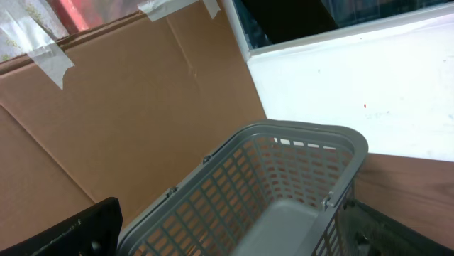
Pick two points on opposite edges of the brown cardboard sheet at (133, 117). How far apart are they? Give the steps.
Actual size ≈ 59.4 cm
Endpoints: (49, 155), (246, 68)
Size in the image = √((246 − 49)² + (155 − 68)²) = 215 px
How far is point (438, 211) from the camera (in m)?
0.503
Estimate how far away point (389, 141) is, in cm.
65.8
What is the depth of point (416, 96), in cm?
55.4
